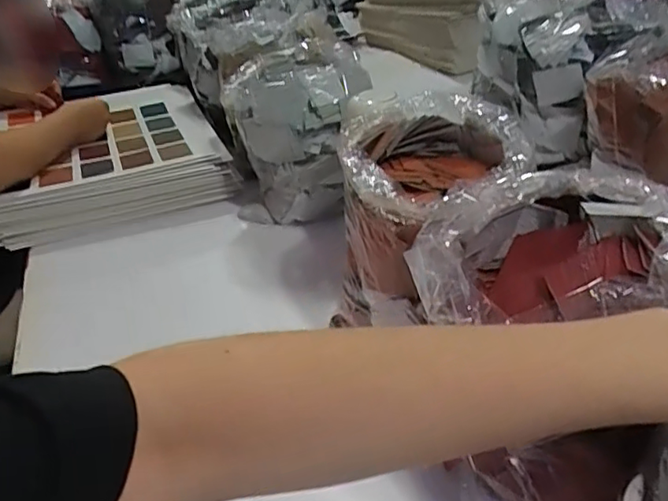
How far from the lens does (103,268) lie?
0.86m

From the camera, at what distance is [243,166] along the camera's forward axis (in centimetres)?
108.4

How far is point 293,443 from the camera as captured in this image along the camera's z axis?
0.24 m

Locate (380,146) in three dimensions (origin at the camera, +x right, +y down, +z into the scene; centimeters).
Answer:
(4.8, -10.6, 60.7)

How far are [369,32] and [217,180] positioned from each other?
1.09 metres

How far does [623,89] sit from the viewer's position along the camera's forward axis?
0.66 meters

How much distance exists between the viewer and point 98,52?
1.38 meters

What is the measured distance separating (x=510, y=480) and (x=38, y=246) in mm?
734

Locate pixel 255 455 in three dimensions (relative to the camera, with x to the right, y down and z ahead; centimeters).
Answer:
(-3.1, 8.1, 23.3)

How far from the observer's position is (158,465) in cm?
22.0

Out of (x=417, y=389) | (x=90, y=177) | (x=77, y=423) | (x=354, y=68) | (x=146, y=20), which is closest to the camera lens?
(x=77, y=423)

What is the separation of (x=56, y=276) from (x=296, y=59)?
491 mm

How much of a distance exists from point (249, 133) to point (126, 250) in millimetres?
250

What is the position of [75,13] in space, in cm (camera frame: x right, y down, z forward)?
(-58.3, -53.3, 132.5)

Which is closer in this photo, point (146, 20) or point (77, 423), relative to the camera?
point (77, 423)

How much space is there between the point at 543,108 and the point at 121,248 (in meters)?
0.65

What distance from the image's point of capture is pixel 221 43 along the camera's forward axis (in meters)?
1.04

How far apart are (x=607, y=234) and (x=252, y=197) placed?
0.61 metres

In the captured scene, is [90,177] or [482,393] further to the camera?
[90,177]

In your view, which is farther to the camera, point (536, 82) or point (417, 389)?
point (536, 82)

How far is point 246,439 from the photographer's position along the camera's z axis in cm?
23.0

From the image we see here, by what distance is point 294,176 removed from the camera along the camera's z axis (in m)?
0.83

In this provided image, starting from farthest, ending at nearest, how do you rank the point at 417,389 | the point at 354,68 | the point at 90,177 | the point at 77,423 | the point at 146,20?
1. the point at 146,20
2. the point at 90,177
3. the point at 354,68
4. the point at 417,389
5. the point at 77,423
